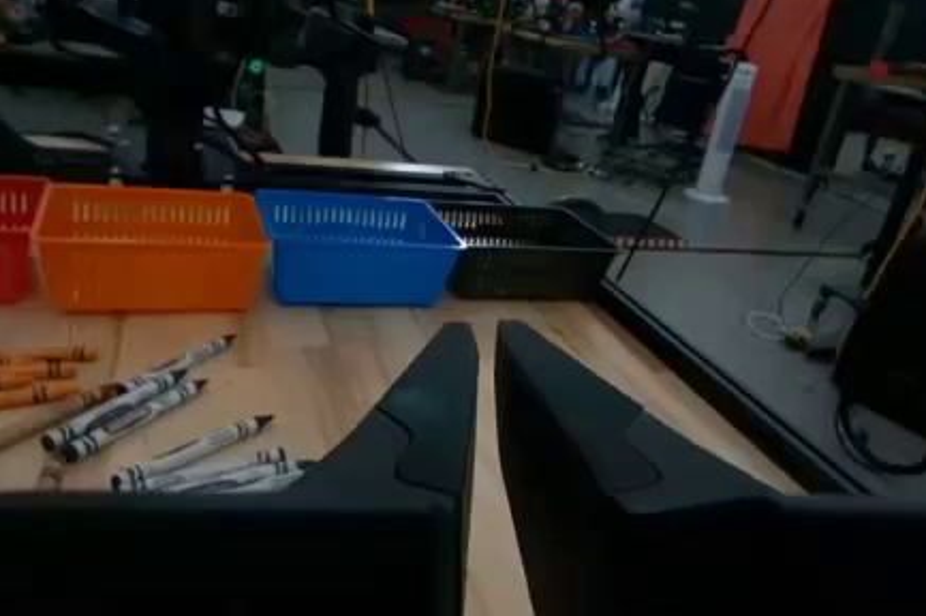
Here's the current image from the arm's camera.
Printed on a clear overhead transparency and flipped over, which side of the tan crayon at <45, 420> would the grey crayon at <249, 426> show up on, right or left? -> left
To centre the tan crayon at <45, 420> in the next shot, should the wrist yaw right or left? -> left
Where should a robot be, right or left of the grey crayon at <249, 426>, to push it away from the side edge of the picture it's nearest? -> left
